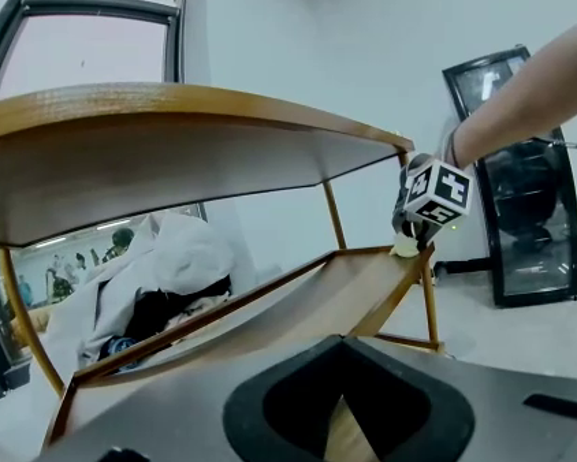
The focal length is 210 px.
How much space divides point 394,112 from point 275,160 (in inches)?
47.97

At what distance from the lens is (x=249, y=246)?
24.88 inches

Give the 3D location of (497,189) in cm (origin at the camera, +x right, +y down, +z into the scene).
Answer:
(79.4, -17.6, 54.2)

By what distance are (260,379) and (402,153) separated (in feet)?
1.470

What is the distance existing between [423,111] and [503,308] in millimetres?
1132

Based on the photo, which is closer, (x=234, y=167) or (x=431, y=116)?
(x=234, y=167)

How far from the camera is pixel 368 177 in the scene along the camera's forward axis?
1072mm

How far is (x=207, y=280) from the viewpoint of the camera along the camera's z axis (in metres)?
0.519

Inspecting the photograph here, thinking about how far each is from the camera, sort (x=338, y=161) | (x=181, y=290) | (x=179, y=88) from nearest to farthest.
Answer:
(x=179, y=88) → (x=338, y=161) → (x=181, y=290)

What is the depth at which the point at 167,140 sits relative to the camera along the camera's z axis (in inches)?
5.57

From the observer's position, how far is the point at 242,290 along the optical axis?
2.353ft

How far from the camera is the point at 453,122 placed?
0.833m

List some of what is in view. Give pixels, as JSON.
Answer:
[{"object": "top shelf", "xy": [141, 151]}]

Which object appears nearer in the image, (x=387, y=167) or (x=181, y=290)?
(x=181, y=290)

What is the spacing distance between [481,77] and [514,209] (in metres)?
0.556

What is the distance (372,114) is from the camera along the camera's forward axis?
1.143 metres

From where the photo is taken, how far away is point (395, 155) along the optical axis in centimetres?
37.7

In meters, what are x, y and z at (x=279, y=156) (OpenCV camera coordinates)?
(-0.012, -0.084, 0.231)
